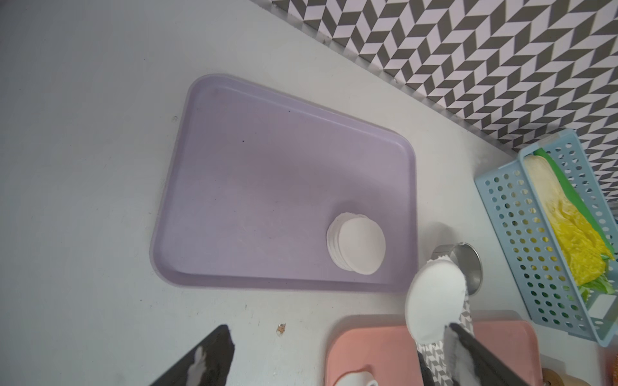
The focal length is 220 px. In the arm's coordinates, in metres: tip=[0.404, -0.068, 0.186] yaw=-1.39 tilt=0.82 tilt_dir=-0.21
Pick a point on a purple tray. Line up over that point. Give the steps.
Purple tray: pixel (267, 183)
Going straight down, the gripper lands at: (264, 287)
Gap right in the picture ≈ -0.004 m
Gap up in the picture ≈ 0.119 m
Picture right, in the arm's axes = (cos(yaw), sin(yaw)) = (cos(-1.39), sin(-1.39)) = (0.180, -0.984)
Picture up, in the arm's axes = (-sin(yaw), cos(yaw)) = (0.984, 0.180)
Move = gap right × picture right + gap up × picture up = -0.004 × (0.180, -0.984) + 0.119 × (0.984, 0.180) = (0.116, 0.025) m
Goal = tip + move = (0.404, -0.068) + (0.116, 0.025) = (0.520, -0.043) m
Distance to move = √(0.116² + 0.025²) = 0.119 m
Already lined up (within 0.02 m)? 0.119 ≥ 0.02, so no
